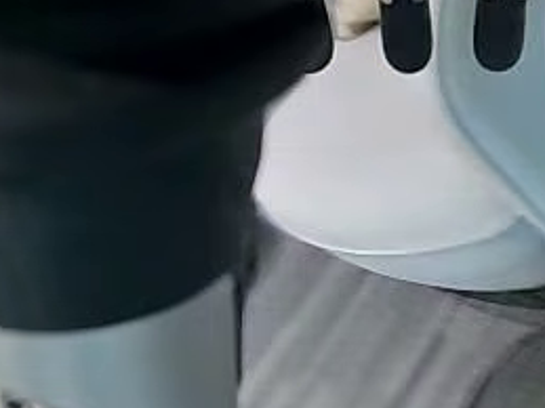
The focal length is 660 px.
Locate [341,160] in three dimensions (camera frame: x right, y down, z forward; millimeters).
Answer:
(80, -49, 749)

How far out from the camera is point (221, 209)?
6.7 centimetres

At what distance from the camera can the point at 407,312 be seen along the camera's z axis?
1.076m

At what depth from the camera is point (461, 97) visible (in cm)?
52.1

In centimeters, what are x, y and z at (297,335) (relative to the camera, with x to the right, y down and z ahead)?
(5.2, 25.7, 129.1)

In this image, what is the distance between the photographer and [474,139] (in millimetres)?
534

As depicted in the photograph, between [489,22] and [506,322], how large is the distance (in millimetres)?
833

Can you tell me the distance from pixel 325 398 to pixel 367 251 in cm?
47.2

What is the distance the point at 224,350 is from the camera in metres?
0.078

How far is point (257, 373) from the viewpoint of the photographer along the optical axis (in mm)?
1326

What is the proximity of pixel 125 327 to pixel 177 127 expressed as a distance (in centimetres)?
2.0

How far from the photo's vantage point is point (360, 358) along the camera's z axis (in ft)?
3.619

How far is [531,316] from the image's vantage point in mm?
875

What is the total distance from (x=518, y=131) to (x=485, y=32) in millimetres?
432

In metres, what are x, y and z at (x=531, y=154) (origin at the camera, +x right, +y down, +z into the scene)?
(0.233, -0.044, 0.563)

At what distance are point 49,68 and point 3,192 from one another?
0.011m

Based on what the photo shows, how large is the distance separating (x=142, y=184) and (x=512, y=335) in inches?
36.08

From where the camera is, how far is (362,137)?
74.1 cm
